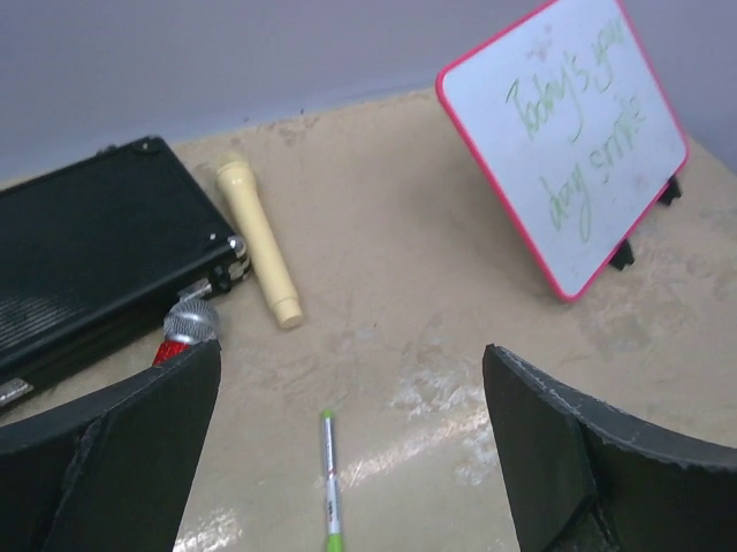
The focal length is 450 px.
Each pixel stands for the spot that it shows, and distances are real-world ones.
the spot at pixel x=639, y=374 to the spot at pixel x=287, y=419 straight line: 36.1 cm
deeper object, the spot at pixel x=344, y=119 vs the spot at pixel x=540, y=496: the spot at pixel x=344, y=119
farther of the spot at pixel x=337, y=438 and the spot at pixel x=639, y=374: the spot at pixel x=639, y=374
the spot at pixel x=287, y=419 range from camera: 40.9 cm
the spot at pixel x=195, y=245 range from camera: 43.2 cm
